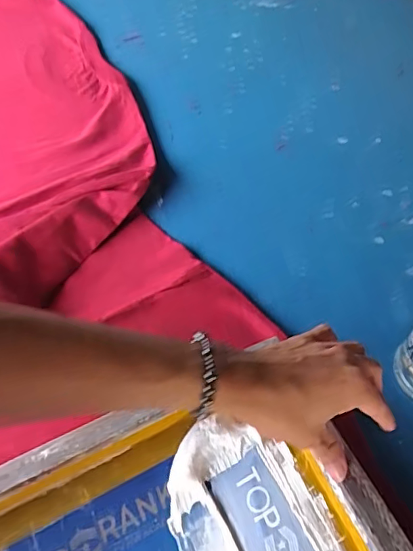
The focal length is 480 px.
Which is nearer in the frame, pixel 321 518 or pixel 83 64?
pixel 321 518

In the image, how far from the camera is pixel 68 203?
548mm

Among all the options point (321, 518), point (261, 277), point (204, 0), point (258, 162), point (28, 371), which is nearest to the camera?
point (28, 371)

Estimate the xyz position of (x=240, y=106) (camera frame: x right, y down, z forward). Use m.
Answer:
(0.050, -0.251, 0.698)

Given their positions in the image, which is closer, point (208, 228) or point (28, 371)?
point (28, 371)

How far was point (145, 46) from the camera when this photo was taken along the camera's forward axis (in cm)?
78.1

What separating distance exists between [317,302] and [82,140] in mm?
374

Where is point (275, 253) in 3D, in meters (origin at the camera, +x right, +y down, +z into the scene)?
(0.081, -0.027, 0.560)

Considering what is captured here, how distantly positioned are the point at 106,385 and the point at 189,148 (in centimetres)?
43.2

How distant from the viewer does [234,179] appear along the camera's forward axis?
63.0 centimetres

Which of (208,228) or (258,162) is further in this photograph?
(258,162)

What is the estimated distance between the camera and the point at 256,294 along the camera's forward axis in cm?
52.5

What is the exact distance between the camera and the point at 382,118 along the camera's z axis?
689mm

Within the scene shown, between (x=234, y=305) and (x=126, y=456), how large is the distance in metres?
0.170

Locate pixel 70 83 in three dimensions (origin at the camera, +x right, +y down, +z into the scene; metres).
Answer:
(-0.205, -0.291, 0.726)

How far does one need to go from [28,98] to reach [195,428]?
52.7 cm

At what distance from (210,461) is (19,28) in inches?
30.28

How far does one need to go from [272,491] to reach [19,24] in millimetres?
830

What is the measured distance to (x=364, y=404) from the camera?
1.144 ft

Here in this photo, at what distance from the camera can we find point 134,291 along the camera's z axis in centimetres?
51.8

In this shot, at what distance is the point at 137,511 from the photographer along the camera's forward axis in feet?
1.325

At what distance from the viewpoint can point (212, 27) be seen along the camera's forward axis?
0.812m

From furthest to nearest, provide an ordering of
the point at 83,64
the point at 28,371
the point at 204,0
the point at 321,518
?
the point at 204,0 → the point at 83,64 → the point at 321,518 → the point at 28,371
